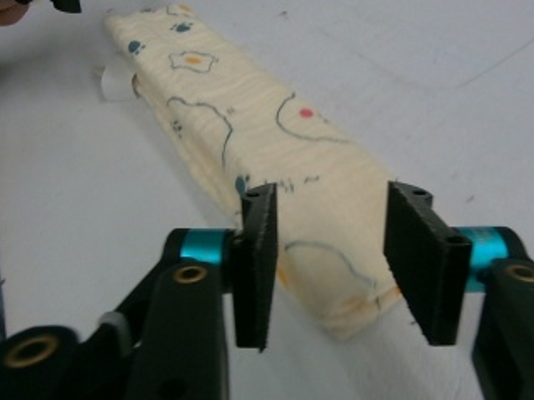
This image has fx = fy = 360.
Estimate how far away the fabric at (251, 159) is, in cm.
20.3
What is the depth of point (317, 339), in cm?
15.0
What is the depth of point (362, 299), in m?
0.141
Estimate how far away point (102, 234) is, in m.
0.208
